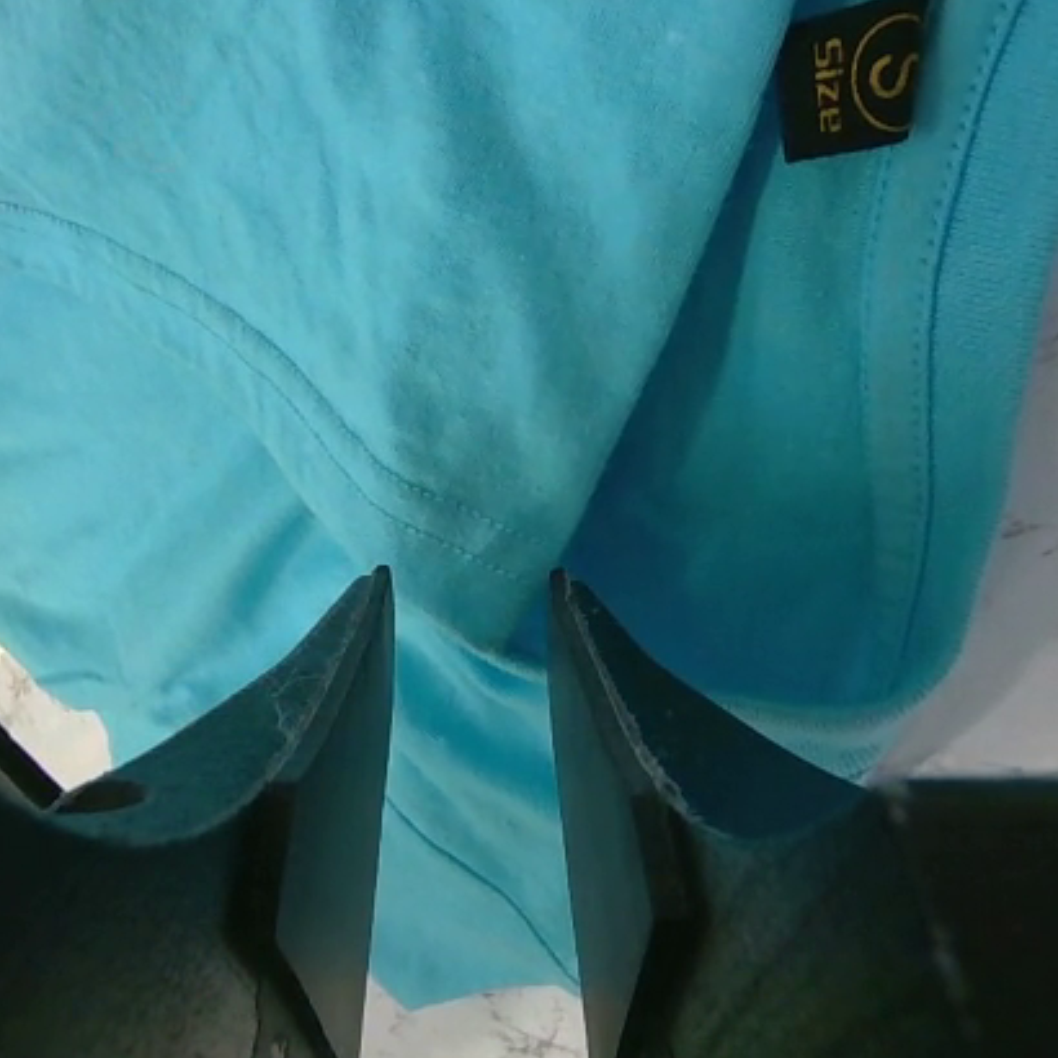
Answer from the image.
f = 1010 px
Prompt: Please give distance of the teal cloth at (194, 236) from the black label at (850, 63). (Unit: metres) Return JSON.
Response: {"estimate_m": 0.122}

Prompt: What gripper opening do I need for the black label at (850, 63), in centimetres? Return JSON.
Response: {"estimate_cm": 1.6}

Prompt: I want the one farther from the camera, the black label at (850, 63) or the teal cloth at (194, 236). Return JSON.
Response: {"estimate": "teal cloth"}

